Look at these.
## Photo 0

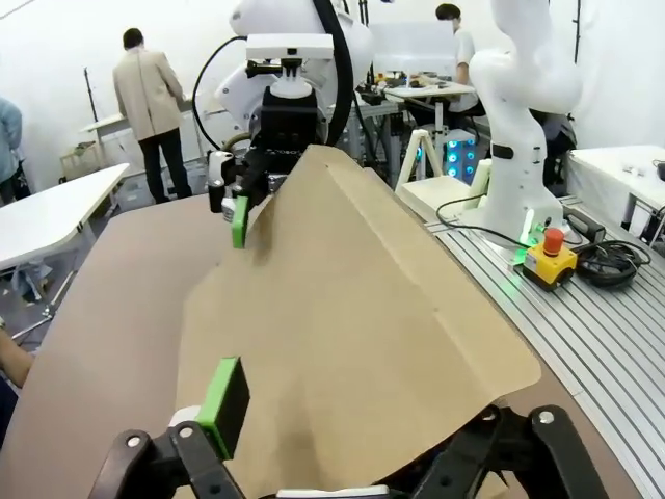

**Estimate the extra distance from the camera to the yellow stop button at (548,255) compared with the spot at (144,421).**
0.30 metres

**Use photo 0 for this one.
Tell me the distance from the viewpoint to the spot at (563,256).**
0.60 metres

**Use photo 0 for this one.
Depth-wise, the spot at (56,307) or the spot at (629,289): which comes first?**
the spot at (629,289)

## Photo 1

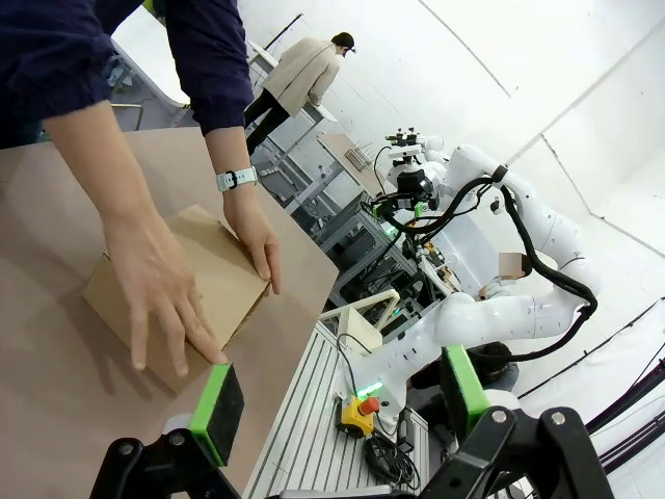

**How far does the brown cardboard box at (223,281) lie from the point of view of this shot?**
0.51 metres

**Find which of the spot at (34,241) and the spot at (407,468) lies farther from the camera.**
the spot at (407,468)

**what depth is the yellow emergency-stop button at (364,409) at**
0.84 metres

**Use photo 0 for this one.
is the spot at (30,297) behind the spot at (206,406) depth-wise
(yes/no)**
yes

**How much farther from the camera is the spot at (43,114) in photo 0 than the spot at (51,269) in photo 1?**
2.60 metres

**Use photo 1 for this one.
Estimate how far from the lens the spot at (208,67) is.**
0.53 metres

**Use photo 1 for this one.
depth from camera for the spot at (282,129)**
3.90 metres

